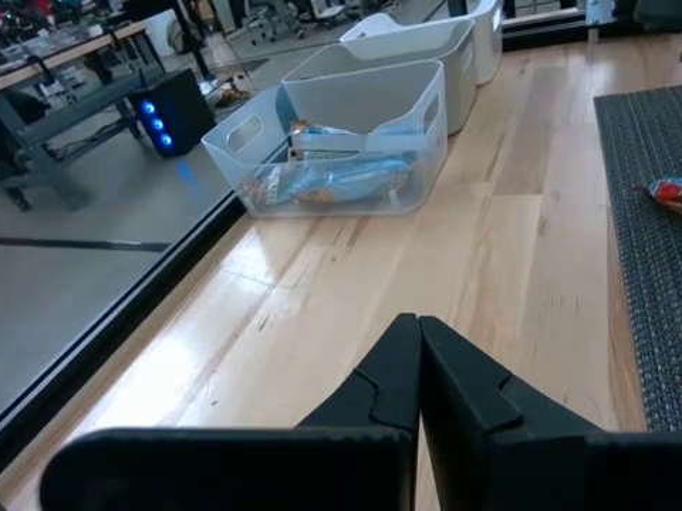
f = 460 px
Q1. Say whether point (554, 249) sits closer to the lens than point (276, 304) does. Answer in JSON.
A1. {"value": true}

Q2. From point (39, 317), how far is point (542, 182), in centimeters? Roughly is fine. Answer in JSON.
A2. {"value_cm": 232}

Q3. what is distance of point (370, 298) to the camera
Give it in centimeters. Roughly is fine. Answer in JSON.
A3. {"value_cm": 30}

